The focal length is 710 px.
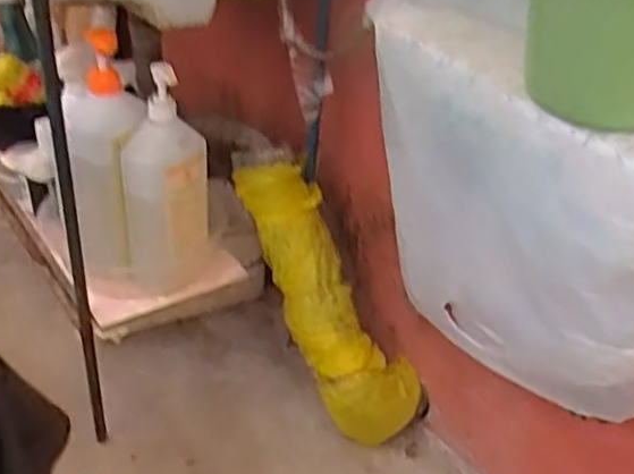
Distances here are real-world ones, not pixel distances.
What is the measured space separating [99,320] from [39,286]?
37.5 cm

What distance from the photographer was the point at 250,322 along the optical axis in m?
1.129

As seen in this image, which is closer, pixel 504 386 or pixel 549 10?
pixel 549 10

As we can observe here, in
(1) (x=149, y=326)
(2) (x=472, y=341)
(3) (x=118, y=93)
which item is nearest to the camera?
(2) (x=472, y=341)

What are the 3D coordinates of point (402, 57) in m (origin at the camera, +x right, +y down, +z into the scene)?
(0.076, -0.160, 0.631)

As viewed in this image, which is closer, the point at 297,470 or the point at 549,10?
the point at 549,10

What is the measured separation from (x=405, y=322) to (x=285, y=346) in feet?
0.669

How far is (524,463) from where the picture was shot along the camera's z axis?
0.867m

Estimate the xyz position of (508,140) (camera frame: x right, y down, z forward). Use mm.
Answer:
(157, -79, 569)

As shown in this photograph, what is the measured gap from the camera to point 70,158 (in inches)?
31.88

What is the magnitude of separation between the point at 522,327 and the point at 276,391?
1.576 feet

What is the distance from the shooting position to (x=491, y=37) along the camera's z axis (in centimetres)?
58.8

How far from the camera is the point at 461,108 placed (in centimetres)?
60.3

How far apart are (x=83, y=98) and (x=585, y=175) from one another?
0.547 m

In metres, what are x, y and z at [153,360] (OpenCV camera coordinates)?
(-0.245, 0.186, 1.084)

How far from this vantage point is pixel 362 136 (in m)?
0.863

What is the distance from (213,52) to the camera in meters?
0.849

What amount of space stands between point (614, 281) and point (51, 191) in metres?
0.695

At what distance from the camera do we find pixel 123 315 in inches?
33.84

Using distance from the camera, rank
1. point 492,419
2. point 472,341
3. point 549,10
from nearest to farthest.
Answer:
point 549,10
point 472,341
point 492,419

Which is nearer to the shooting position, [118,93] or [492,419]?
[118,93]

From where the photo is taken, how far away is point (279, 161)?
906 mm

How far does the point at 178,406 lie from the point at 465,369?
0.410 metres
